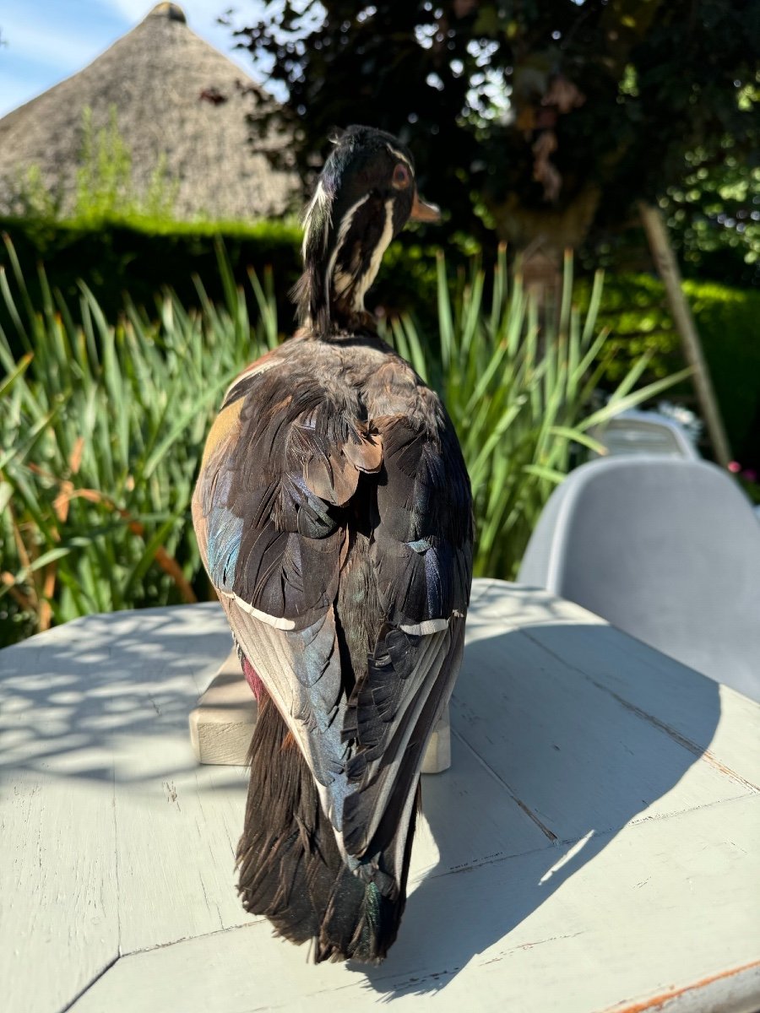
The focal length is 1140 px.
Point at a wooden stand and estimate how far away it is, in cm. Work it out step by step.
Position in the image: (240, 717)
Edge pixels: (192, 713), (449, 748)
Size in pixels = sqrt((449 - 192)^2 + (748 - 713)^2) = 259 px
Real size: about 14.0 cm
Depth = focal length * real size / size in pixels = 1140 * 14.0 / 259 = 61.6 cm
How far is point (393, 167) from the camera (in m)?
0.684
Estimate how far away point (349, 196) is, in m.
0.669
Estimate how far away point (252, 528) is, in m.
0.527
